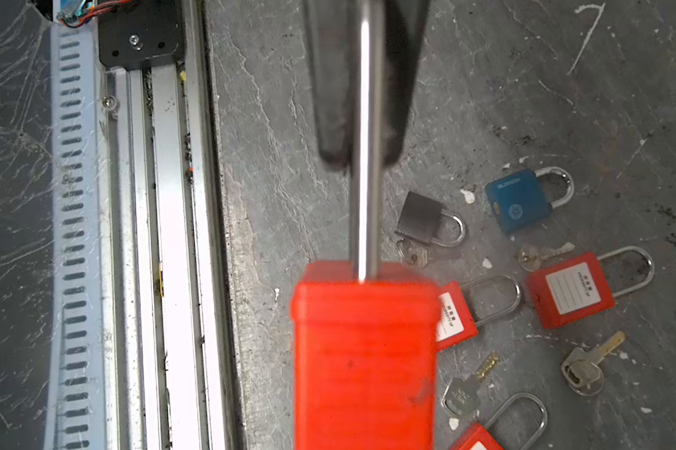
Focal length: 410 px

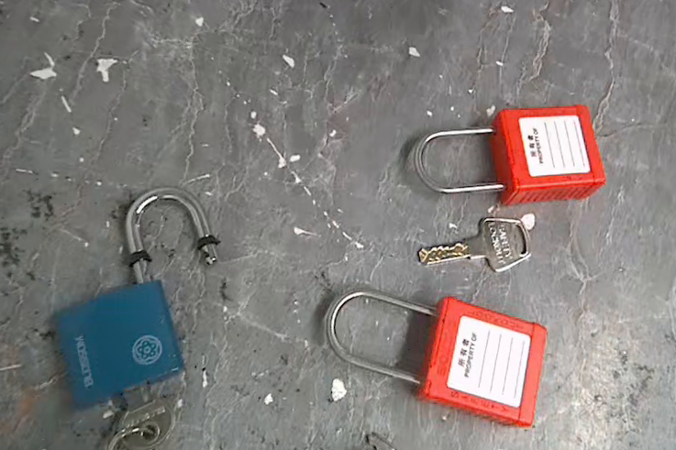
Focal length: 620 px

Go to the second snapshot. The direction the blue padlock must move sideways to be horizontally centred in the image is right.
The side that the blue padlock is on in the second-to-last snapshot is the right.
